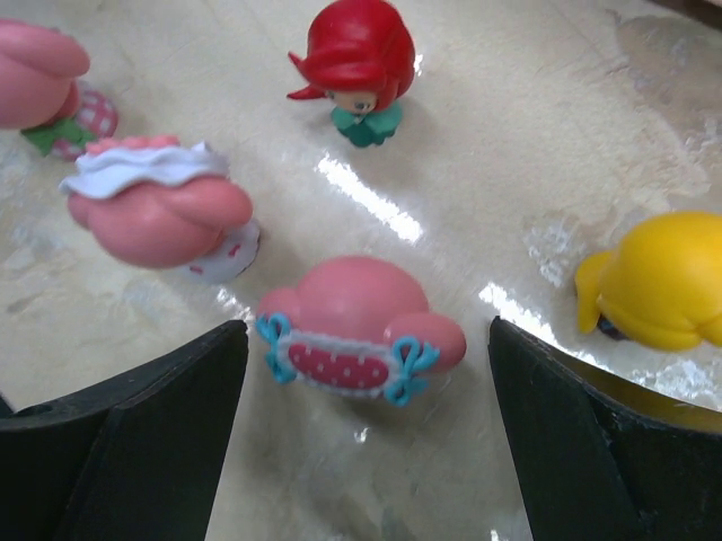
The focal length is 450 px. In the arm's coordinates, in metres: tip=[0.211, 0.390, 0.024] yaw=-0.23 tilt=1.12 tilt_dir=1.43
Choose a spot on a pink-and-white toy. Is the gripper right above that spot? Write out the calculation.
Pink-and-white toy: at (357, 333)
Where the gripper would land: (365, 330)
Offset right in the picture ≈ 0.006 m
Offset up in the picture ≈ -0.005 m
Picture right, in the arm's axes = (cos(yaw), sin(yaw)) = (cos(-0.23), sin(-0.23)) = (0.974, -0.228)
Picture up, in the arm's axes = (-sin(yaw), cos(yaw)) = (0.228, 0.974)
Move = offset right × picture right + offset up × picture up = 0.006 × (0.974, -0.228) + (-0.005) × (0.228, 0.974) = (0.005, -0.006) m
Goal = tip + move = (0.211, 0.390) + (0.005, -0.006) = (0.216, 0.384) m
Distance to move = √(0.005² + (-0.006)²) = 0.008 m
Lined up (within 0.02 m)? 0.008 < 0.02, so yes
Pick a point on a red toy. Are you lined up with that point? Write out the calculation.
Red toy: at (357, 64)
Where the gripper would land: (365, 330)
Offset right in the picture ≈ 0.006 m
Offset up in the picture ≈ 0.071 m
Picture right, in the arm's axes = (cos(yaw), sin(yaw)) = (cos(-0.23), sin(-0.23)) = (0.974, -0.228)
Picture up, in the arm's axes = (-sin(yaw), cos(yaw)) = (0.228, 0.974)
Move = offset right × picture right + offset up × picture up = 0.006 × (0.974, -0.228) + 0.071 × (0.228, 0.974) = (0.022, 0.068) m
Goal = tip + move = (0.211, 0.390) + (0.022, 0.068) = (0.233, 0.458) m
Distance to move = √(0.022² + 0.068²) = 0.071 m
Lined up (within 0.02 m)? 0.071 ≥ 0.02, so no
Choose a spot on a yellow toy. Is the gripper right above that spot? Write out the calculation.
Yellow toy: at (656, 286)
Where the gripper would land: (365, 330)
Offset right in the picture ≈ 0.076 m
Offset up in the picture ≈ 0.004 m
Picture right, in the arm's axes = (cos(yaw), sin(yaw)) = (cos(-0.23), sin(-0.23)) = (0.974, -0.228)
Picture up, in the arm's axes = (-sin(yaw), cos(yaw)) = (0.228, 0.974)
Move = offset right × picture right + offset up × picture up = 0.076 × (0.974, -0.228) + 0.004 × (0.228, 0.974) = (0.075, -0.013) m
Goal = tip + move = (0.211, 0.390) + (0.075, -0.013) = (0.286, 0.377) m
Distance to move = √(0.075² + (-0.013)²) = 0.076 m
Lined up (within 0.02 m)? 0.076 ≥ 0.02, so no
